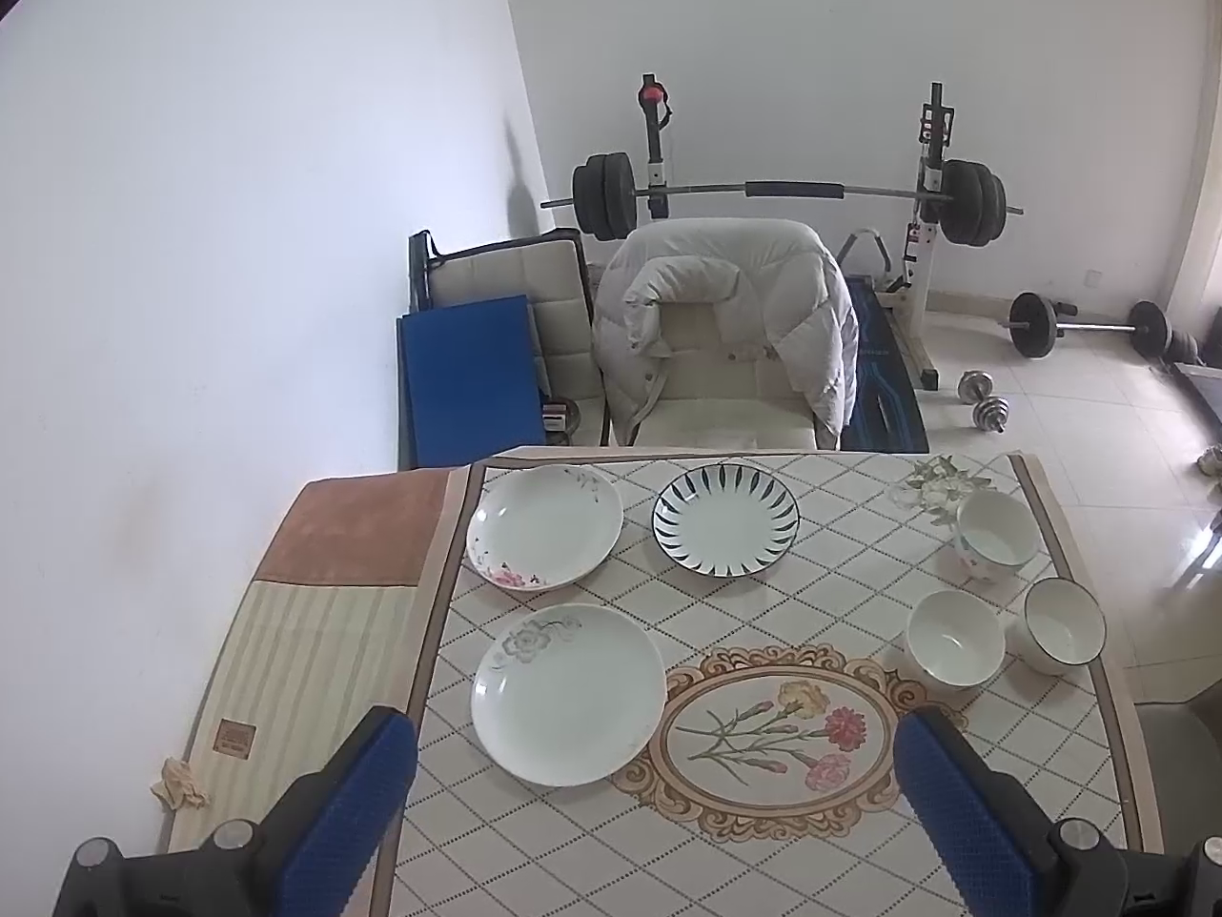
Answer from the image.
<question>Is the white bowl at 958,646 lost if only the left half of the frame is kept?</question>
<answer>yes</answer>
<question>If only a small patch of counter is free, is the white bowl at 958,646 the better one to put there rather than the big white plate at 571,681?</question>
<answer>yes</answer>
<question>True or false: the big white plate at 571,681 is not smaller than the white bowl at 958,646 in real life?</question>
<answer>true</answer>
